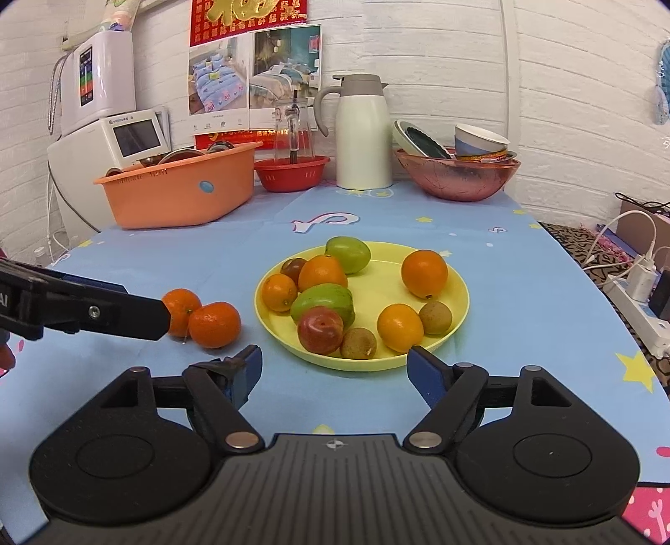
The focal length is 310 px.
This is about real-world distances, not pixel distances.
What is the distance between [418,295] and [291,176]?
46.1 cm

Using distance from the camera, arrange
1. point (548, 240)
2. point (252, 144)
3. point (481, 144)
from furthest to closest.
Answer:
point (252, 144) > point (481, 144) > point (548, 240)

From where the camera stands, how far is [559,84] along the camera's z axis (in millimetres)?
513

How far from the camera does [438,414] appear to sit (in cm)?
6.6

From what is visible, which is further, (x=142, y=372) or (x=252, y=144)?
(x=252, y=144)

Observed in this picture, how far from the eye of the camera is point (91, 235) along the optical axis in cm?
77.5

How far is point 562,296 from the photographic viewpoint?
259mm

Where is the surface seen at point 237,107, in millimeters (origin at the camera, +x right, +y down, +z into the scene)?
(-262, -441, 719)

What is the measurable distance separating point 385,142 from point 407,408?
583mm

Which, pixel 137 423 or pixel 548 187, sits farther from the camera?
pixel 548 187

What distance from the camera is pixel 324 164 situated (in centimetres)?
68.2

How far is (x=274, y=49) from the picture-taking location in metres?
0.628

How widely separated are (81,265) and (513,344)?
59.7 cm

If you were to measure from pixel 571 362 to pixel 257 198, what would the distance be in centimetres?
60.6

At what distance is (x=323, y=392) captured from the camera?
188 millimetres

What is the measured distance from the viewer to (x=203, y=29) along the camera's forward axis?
0.626 metres

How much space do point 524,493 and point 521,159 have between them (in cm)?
80.3

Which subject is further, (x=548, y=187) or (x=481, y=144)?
(x=548, y=187)

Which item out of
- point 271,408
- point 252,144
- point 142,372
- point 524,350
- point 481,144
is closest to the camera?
point 142,372

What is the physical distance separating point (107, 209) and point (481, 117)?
3.358 ft

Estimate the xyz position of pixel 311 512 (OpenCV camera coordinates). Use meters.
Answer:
(-0.004, 0.036, 0.036)

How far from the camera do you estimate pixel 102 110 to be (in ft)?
1.952

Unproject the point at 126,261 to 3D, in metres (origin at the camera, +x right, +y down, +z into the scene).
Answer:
(-0.313, -0.017, 0.390)
